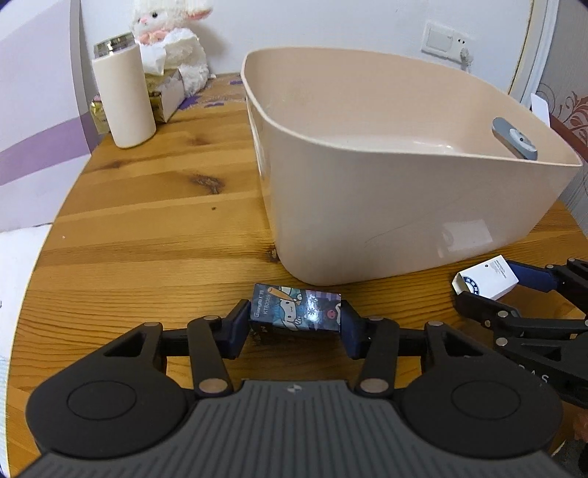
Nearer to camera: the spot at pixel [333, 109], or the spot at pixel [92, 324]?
The spot at pixel [92, 324].
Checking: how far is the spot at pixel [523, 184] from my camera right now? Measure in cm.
12.1cm.
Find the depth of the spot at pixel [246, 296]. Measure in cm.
18.3cm.
